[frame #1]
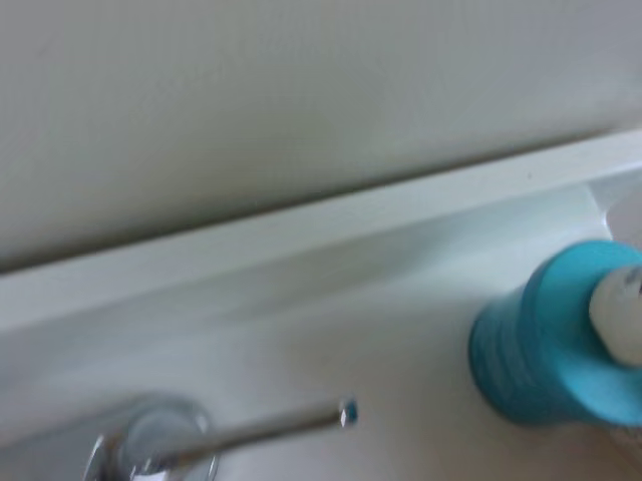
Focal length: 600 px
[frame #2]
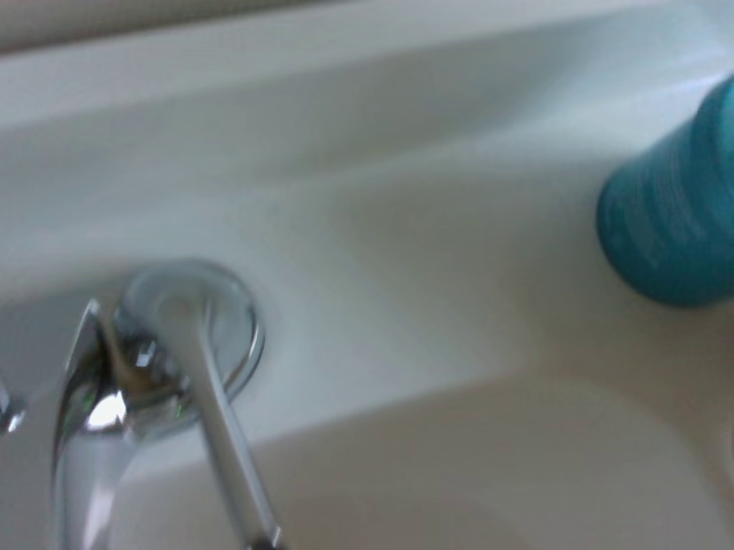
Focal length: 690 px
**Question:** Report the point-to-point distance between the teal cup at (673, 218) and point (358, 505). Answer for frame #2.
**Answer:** 12.3 cm

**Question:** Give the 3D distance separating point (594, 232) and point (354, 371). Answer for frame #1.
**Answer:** 15.2 cm

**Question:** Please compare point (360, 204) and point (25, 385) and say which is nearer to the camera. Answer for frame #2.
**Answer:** point (25, 385)

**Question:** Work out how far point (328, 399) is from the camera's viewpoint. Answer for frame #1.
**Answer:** 26.7 cm

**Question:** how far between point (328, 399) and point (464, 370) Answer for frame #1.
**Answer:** 6.8 cm

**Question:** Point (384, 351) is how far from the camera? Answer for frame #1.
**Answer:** 28.1 cm

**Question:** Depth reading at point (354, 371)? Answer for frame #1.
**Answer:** 27.4 cm

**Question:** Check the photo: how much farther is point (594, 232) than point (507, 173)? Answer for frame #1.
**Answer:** 6.7 cm

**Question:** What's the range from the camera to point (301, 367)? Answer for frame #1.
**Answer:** 26.9 cm

